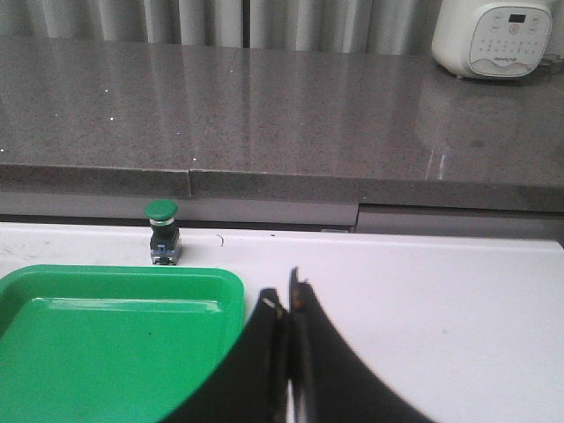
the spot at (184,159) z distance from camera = 57.1 cm
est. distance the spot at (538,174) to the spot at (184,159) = 47.1 cm
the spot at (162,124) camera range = 65.5 cm
